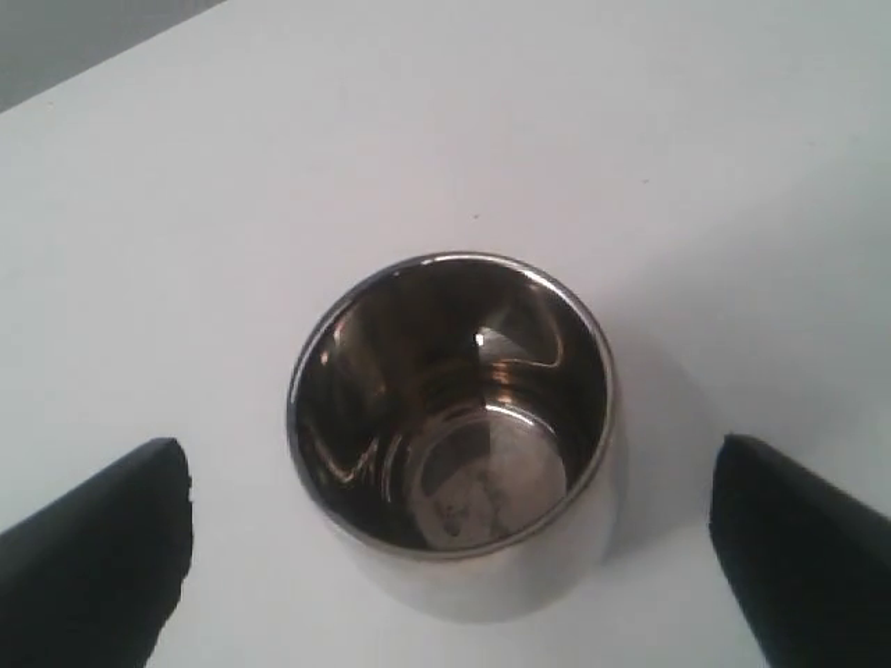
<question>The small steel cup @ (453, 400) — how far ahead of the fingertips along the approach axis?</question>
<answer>Looks like 75 mm.</answer>
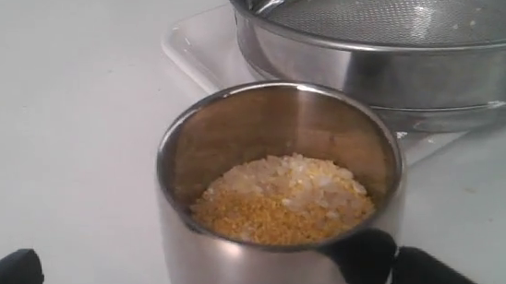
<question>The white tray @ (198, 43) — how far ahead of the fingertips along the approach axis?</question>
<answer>Looks like 228 mm.</answer>
